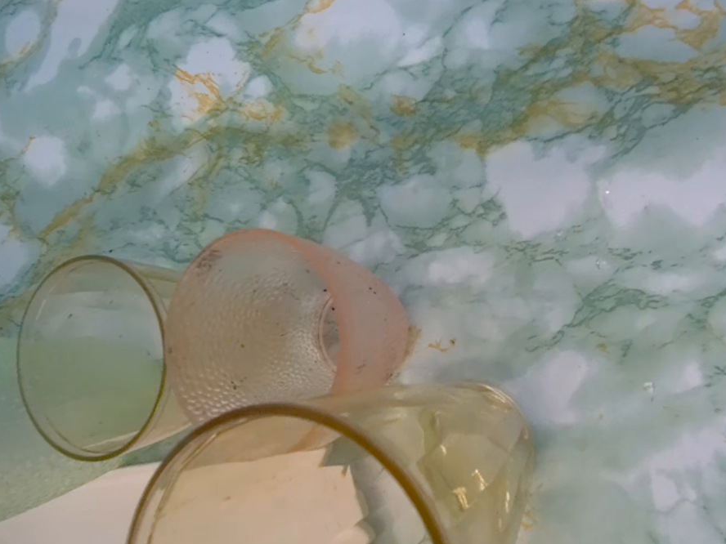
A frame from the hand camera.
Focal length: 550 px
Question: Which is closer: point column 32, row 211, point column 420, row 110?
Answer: Point column 420, row 110.

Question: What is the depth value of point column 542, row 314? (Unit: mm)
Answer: Approx. 233 millimeters.

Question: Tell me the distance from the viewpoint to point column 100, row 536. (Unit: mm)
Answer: Approx. 332 millimeters.

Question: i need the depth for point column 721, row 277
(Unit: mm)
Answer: Approx. 202 millimeters.

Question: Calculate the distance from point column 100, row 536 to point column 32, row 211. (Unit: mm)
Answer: Approx. 176 millimeters.

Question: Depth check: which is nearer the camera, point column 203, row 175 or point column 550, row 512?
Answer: Point column 550, row 512.

